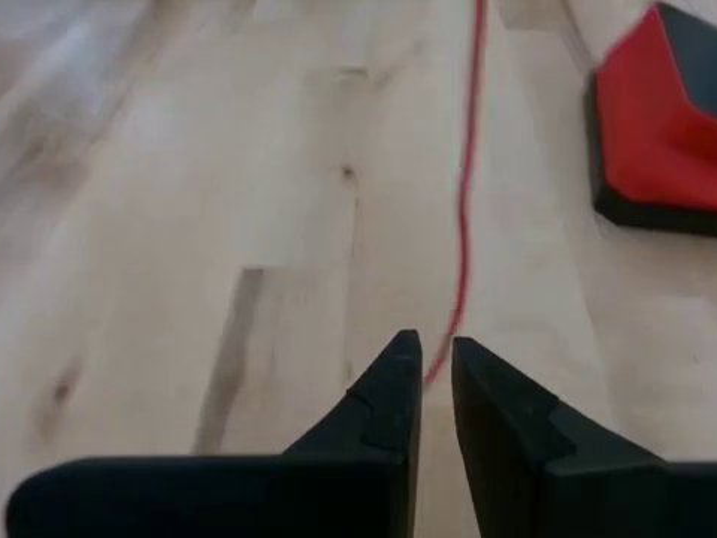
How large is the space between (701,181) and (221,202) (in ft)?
0.65

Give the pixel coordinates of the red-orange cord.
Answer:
(468, 180)

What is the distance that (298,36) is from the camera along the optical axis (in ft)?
1.08

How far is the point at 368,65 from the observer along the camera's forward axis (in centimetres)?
29.6

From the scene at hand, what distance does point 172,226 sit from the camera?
217 millimetres

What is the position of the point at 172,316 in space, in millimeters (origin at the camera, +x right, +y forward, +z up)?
(-69, 185, -18)

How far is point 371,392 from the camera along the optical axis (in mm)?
75

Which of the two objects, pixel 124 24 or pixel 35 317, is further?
pixel 124 24

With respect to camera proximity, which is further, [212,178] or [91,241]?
[212,178]

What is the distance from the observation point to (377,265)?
19.2 cm

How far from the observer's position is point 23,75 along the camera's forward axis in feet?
1.06

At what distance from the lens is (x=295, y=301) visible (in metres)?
0.18

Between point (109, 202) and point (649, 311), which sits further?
point (109, 202)

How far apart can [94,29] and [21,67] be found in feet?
0.20

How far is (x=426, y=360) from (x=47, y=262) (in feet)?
0.54

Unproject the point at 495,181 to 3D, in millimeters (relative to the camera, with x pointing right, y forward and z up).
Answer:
(63, 218, 40)

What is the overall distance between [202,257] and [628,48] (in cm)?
21.5

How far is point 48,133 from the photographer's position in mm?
274
